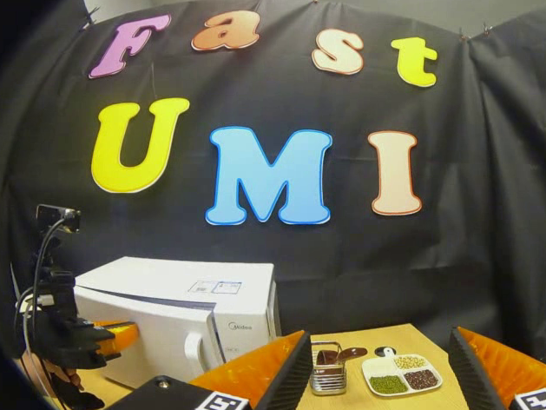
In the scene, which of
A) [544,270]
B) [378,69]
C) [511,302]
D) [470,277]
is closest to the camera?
[544,270]

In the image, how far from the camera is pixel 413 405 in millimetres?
332

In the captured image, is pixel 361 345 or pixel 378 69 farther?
pixel 378 69

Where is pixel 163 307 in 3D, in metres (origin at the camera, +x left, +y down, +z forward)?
(0.185, 0.167, 0.387)

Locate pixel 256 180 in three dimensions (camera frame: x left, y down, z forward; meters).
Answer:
(0.048, -0.077, 0.776)

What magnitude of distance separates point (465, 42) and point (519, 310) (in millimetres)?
1299

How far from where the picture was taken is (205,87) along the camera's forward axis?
0.79 meters

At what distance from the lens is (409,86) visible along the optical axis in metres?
0.82

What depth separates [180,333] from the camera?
0.37 m

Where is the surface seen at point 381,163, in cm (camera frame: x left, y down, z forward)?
(-32.2, -14.6, 78.5)

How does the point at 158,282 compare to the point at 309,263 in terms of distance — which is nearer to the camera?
the point at 158,282

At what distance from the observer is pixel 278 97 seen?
79.6 cm

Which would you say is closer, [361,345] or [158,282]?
[158,282]

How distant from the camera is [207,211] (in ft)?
2.51

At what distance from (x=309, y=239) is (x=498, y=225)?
0.61 metres

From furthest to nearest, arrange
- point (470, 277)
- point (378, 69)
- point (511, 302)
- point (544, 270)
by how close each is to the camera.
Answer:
point (378, 69) → point (470, 277) → point (511, 302) → point (544, 270)

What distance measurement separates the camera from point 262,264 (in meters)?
0.69

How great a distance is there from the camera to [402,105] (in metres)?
0.81

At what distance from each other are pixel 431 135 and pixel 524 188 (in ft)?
1.23

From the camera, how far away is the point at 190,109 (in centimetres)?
78.0

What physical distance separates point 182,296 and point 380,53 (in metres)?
1.02

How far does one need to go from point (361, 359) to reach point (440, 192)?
2.074 feet

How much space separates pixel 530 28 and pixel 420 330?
1.36m
